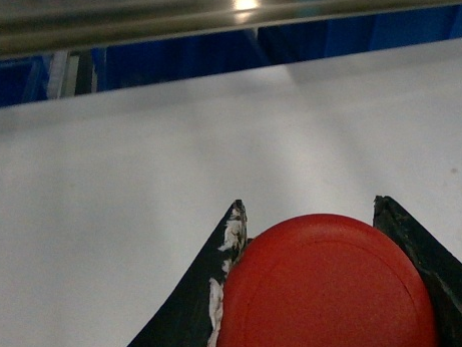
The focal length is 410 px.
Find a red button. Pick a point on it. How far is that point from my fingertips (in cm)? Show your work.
Where the fingertips would meet: at (313, 213), depth ≈ 10.0 cm
Red button: at (322, 283), depth ≈ 6.9 cm
Forward = object depth - fingertip depth = 6.9 - 10.0 = -3.1 cm
Right of the fingertips ≈ -0.1 cm
Down from the fingertips ≈ 0.5 cm
Total distance = √(forward² + right² + down²) = √((-3.1)² + (-0.1)² + 0.5²) = 3.1 cm
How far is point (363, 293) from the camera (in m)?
0.068
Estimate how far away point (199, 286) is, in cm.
6.8
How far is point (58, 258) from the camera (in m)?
0.277
